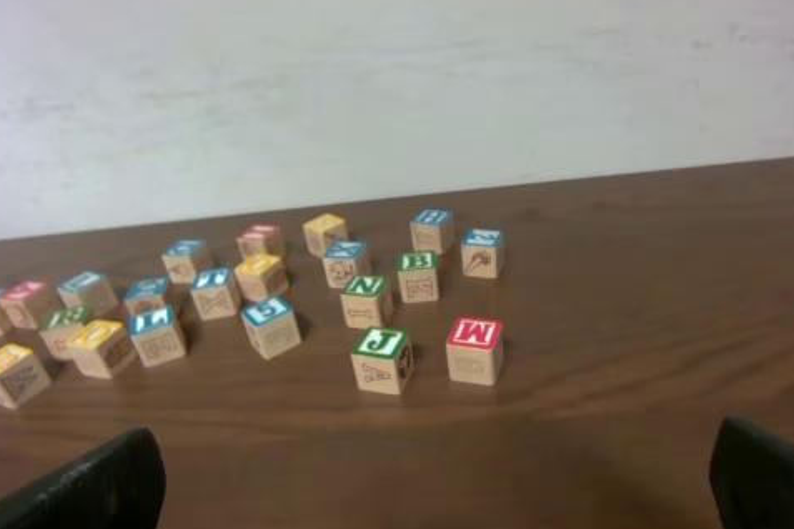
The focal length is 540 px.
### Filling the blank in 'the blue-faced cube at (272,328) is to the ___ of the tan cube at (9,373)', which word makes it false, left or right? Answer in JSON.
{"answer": "left"}

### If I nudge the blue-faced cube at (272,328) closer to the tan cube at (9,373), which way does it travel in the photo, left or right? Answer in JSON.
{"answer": "left"}

